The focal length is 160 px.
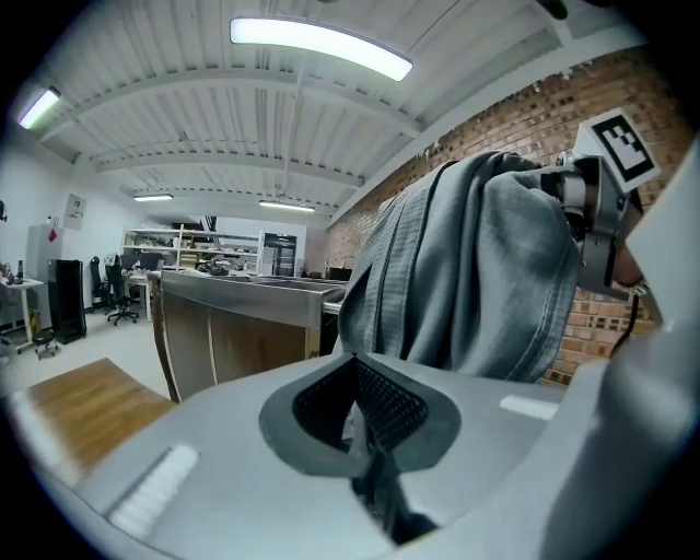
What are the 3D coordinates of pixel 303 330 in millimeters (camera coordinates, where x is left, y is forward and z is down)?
(84, 289, 109)

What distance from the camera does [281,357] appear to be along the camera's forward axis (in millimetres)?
301

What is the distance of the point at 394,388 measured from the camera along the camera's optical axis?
0.066 metres

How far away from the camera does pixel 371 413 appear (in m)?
0.083

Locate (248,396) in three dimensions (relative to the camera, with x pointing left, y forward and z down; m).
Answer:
(0.041, 0.051, 0.051)

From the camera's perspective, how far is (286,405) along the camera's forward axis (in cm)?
5.0

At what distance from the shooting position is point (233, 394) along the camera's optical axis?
0.166 feet

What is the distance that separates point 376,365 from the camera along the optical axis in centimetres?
8.3

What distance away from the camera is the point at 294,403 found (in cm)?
5.4

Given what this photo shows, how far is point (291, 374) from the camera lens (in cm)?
7.3

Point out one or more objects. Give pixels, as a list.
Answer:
- garment [470,273]

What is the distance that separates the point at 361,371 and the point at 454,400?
0.056 m
